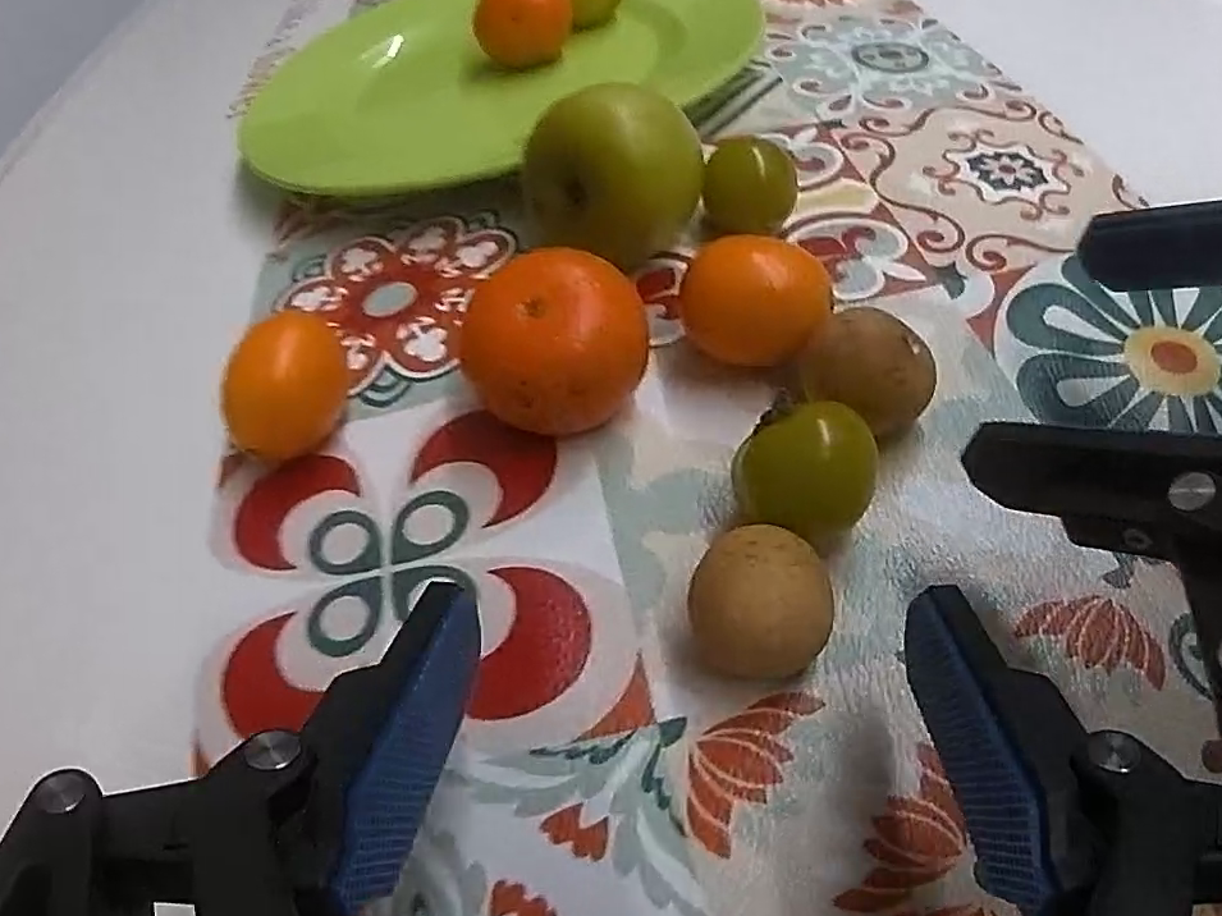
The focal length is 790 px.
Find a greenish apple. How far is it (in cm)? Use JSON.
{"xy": [611, 163], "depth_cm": 18.4}
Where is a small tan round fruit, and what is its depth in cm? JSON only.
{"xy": [760, 596], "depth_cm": 12.5}
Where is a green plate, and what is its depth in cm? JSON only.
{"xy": [390, 105], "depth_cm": 29.3}
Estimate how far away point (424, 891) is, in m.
0.113
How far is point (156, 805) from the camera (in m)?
0.064
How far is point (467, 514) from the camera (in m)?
0.166
